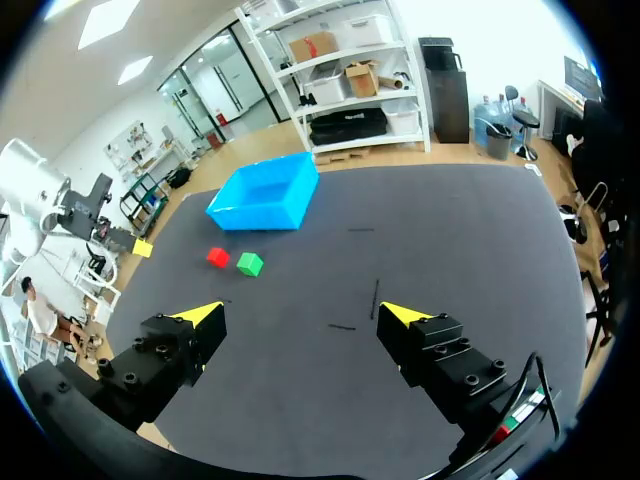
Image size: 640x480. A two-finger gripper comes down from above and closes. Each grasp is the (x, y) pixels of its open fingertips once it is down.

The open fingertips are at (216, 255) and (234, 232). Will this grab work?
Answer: No

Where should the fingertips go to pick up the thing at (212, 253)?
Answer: [[212, 273], [229, 247]]

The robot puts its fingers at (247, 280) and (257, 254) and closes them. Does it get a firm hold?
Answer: Yes

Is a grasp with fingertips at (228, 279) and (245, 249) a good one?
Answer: No

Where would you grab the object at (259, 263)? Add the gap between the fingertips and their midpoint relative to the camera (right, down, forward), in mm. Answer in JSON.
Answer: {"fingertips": [[243, 283], [261, 251]], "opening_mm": 72, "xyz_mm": [-103, 62, 376]}

